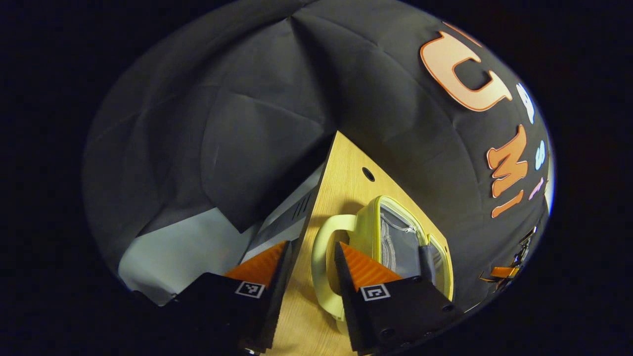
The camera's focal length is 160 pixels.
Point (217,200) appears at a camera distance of 0.66 meters.
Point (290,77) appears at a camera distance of 0.38 meters.
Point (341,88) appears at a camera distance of 0.40 meters.
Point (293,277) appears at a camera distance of 0.15 meters.
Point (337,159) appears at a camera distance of 0.41 meters.
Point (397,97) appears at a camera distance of 0.37 meters.
